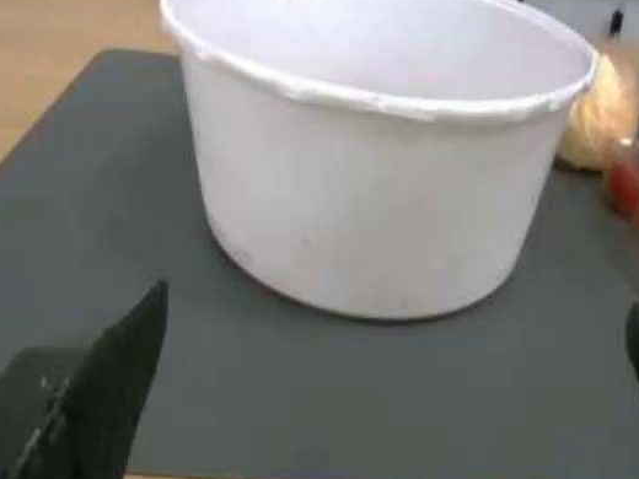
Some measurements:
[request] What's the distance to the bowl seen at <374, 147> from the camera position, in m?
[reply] Close to 0.260 metres.
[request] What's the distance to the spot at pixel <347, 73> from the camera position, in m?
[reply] Close to 0.446 metres.
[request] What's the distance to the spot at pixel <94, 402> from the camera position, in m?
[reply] Close to 0.098 metres.
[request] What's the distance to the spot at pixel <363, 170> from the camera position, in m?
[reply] Close to 0.267 metres.
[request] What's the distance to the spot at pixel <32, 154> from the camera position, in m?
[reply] Close to 0.412 metres.
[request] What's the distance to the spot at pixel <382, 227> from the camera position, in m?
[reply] Close to 0.280 metres.
